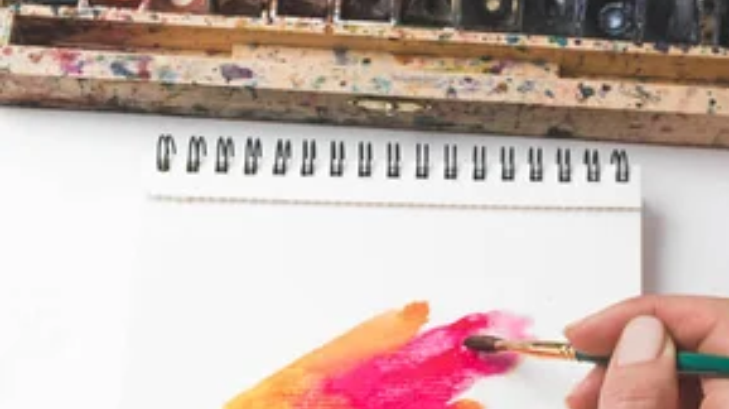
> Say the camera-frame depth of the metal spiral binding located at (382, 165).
roughly 65.1 cm
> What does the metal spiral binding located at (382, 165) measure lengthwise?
roughly 13.9 cm
